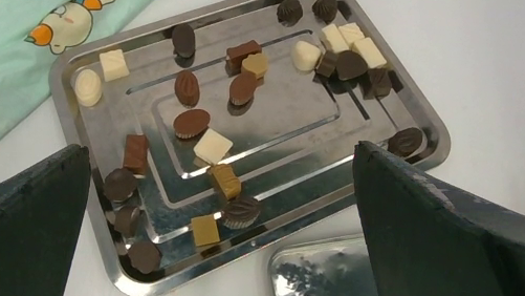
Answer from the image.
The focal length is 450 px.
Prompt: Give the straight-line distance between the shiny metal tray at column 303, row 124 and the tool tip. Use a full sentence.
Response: The Euclidean distance from the gripper fingertips to the shiny metal tray at column 303, row 124 is 31.4 centimeters.

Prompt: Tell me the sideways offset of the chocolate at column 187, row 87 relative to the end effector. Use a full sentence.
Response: The lateral offset of the chocolate at column 187, row 87 from the gripper fingertips is 3.6 centimeters to the left.

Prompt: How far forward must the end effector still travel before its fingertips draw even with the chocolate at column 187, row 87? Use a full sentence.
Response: The axial distance from the jaws to the chocolate at column 187, row 87 is 21.4 centimeters.

